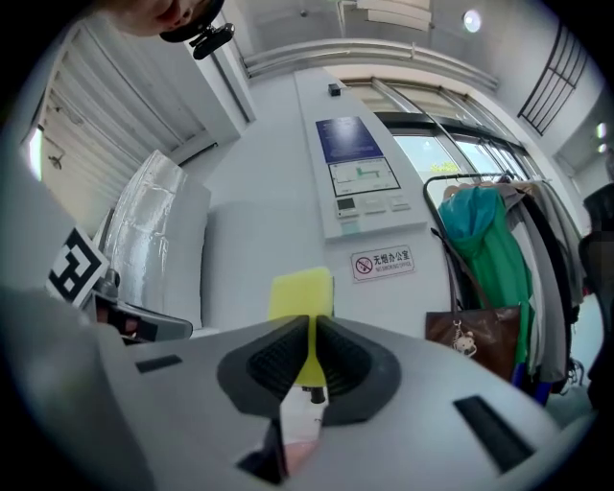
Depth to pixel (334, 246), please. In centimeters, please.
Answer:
roughly 57.9 centimeters
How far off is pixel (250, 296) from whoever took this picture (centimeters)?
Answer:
roughly 55.6 centimeters
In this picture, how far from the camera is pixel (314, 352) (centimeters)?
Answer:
roughly 10.4 centimeters
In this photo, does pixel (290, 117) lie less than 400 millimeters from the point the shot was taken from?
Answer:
no
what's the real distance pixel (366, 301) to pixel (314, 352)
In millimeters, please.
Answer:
roughly 451 millimeters
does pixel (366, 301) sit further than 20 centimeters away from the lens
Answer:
yes
